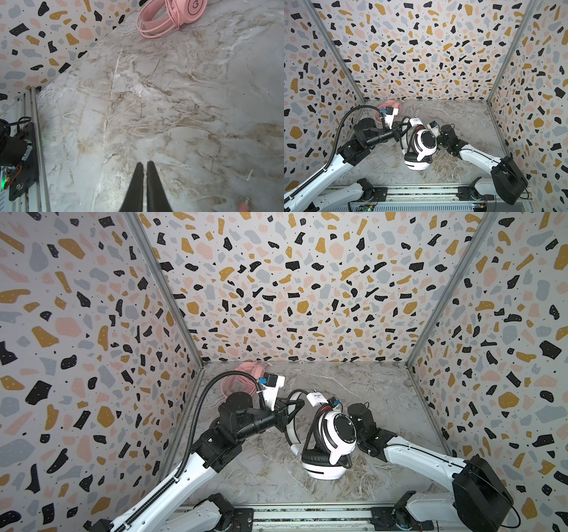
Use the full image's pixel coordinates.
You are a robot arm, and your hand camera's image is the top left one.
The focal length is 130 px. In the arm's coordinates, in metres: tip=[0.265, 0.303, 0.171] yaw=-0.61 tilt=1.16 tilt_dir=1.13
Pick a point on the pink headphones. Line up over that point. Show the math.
Pink headphones: pixel (184, 3)
Spot straight below the gripper: (178, 187)
Offset right in the image ≈ 0.089 m
Offset up in the image ≈ 0.378 m
Image right, in the arm's axes = (cos(yaw), sin(yaw)) = (cos(-0.61), sin(-0.61)) = (0.820, -0.573)
Image up, in the arm's axes = (-sin(yaw), cos(yaw)) = (0.573, 0.820)
Move = offset right * image right + offset up * image up = 0.089 * (0.820, -0.573) + 0.378 * (0.573, 0.820) = (0.290, 0.259) m
New position = tip + move = (0.265, 0.303) + (0.290, 0.259) = (0.555, 0.562) m
Distance to move = sqrt(0.290^2 + 0.259^2) = 0.389 m
Lined up to begin with (within 0.02 m)? 0.389 >= 0.02, so no
